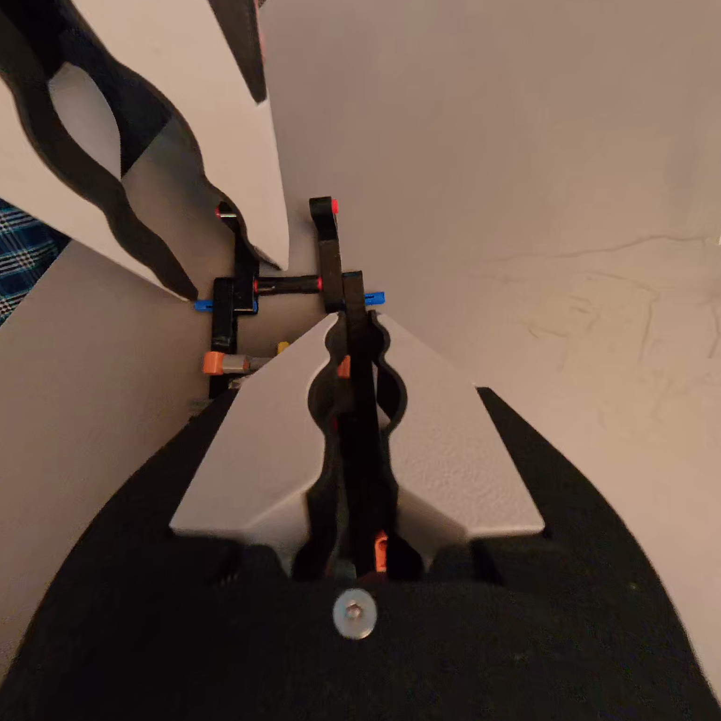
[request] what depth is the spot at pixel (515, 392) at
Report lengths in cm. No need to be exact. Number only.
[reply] 15
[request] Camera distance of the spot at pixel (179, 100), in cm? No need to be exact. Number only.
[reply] 9
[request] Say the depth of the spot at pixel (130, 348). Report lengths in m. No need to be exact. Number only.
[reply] 0.16
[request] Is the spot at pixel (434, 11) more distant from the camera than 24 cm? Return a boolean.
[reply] False
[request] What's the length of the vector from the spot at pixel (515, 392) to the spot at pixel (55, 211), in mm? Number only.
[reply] 166
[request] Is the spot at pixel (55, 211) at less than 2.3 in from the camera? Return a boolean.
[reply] False
